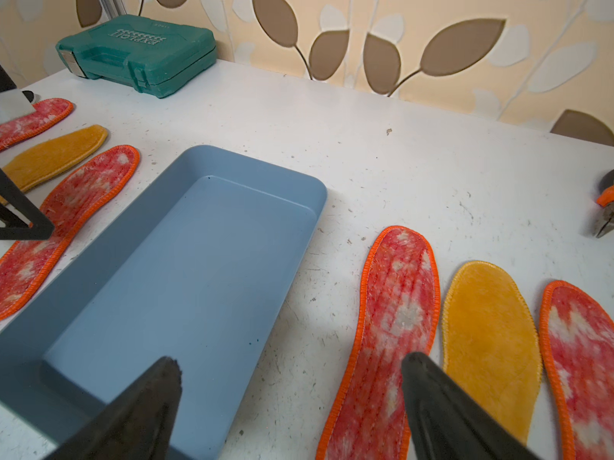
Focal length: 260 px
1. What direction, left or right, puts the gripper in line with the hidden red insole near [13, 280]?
left
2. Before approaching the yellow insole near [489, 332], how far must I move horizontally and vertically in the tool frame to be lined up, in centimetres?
right: 17.9 centimetres and down: 9.5 centimetres
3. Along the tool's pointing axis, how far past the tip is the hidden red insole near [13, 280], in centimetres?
14.3 centimetres
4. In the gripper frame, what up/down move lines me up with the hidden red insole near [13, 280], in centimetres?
down: 7.4 centimetres
